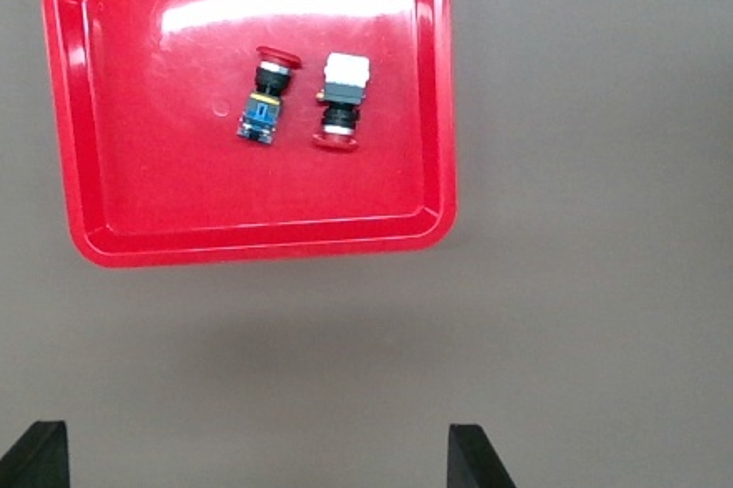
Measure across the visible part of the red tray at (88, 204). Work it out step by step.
Physical span ~ 33.3 cm
Edges: (55, 111), (455, 86)
Span in pixels = sqrt((455 - 55)**2 + (111 - 86)**2) = 401 px
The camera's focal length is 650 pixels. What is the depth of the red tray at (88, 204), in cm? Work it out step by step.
Depth = focal length * physical span / span in pixels = 650 * 33.3 / 401 = 54.0 cm
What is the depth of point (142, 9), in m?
0.550
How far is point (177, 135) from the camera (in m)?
0.566
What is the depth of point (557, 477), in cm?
61.2
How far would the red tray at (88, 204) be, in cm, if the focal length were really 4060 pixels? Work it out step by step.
Depth = focal length * physical span / span in pixels = 4060 * 33.3 / 401 = 337.2 cm
